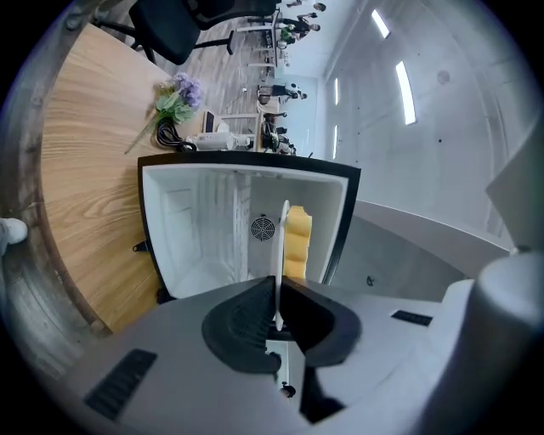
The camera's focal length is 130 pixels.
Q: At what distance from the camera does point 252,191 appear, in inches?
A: 15.7 in
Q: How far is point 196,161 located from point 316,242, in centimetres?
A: 29.1 cm
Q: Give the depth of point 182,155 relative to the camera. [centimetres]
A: 18.2 cm
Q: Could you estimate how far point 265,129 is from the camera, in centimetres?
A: 162.6 cm
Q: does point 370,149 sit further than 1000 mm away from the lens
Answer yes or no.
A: yes
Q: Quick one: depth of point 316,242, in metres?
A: 0.284 m
